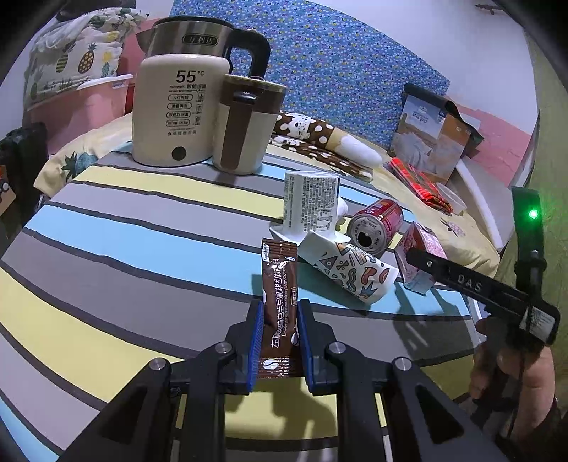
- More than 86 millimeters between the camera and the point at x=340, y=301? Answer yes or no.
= yes
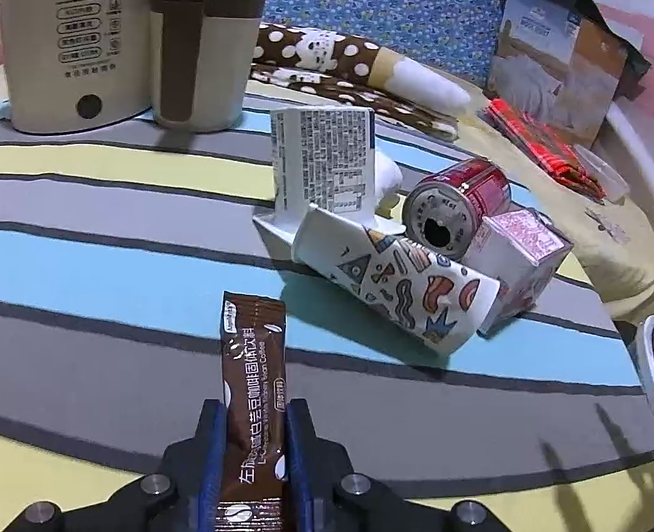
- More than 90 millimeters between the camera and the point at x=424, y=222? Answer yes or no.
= yes
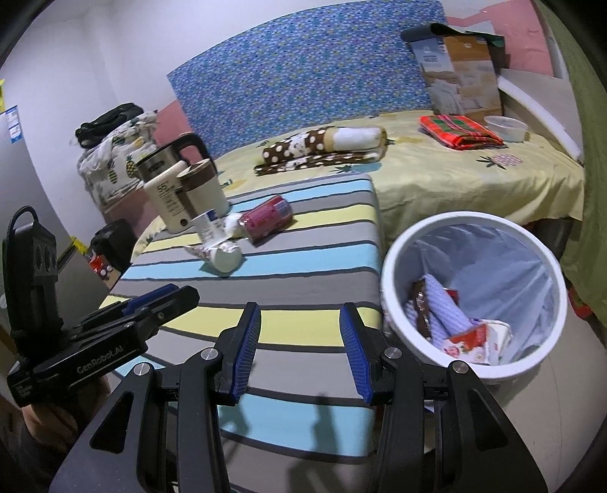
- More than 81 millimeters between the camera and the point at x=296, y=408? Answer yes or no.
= yes
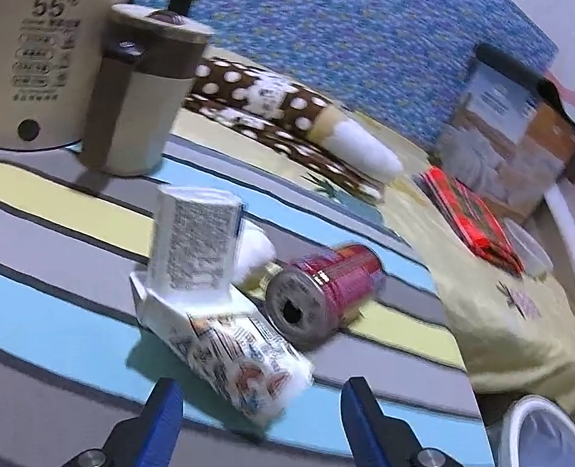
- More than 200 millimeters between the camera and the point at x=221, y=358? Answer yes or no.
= no
